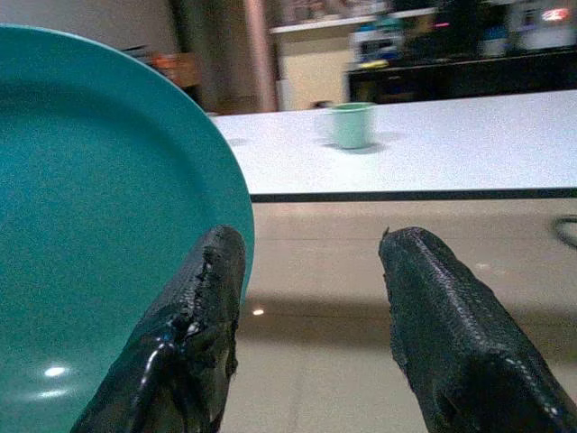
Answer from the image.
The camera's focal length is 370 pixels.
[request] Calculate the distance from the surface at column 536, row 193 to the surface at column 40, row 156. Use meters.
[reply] 0.536
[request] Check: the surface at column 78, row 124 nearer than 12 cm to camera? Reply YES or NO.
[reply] NO.
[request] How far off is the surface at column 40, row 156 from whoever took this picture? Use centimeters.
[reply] 17.3
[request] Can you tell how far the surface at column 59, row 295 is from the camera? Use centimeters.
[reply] 17.9
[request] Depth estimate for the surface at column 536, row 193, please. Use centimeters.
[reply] 47.6
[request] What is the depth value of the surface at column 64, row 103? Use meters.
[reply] 0.173
